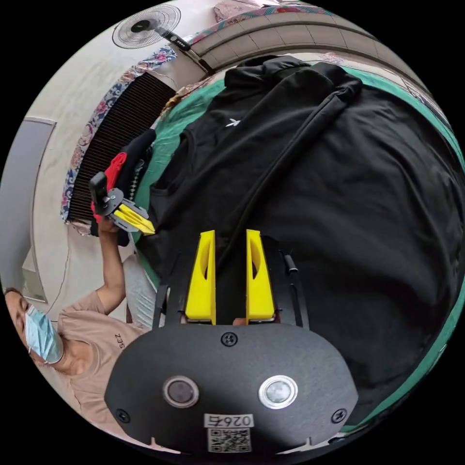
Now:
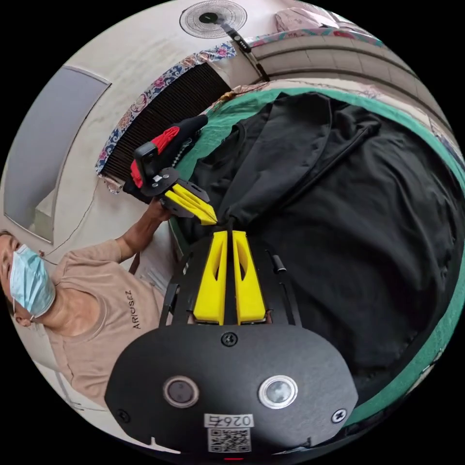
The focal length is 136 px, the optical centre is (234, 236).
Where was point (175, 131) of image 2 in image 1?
[123, 157]
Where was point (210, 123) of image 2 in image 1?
[160, 137]
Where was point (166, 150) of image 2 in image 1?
[120, 180]
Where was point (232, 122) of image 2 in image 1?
[180, 129]
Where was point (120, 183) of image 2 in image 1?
[88, 224]
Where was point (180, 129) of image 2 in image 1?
[127, 153]
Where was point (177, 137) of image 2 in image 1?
[127, 162]
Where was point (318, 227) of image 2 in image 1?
[314, 260]
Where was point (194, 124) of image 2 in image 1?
[142, 142]
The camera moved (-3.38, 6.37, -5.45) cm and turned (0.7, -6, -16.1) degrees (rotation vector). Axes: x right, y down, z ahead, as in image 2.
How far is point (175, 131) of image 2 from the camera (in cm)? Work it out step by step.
Match in image 1: (123, 157)
Lens distortion: too large to triangulate
Depth: about 50.3 cm
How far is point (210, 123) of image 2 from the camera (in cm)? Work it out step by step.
Match in image 1: (160, 137)
Lens distortion: too large to triangulate
Depth: about 63.4 cm
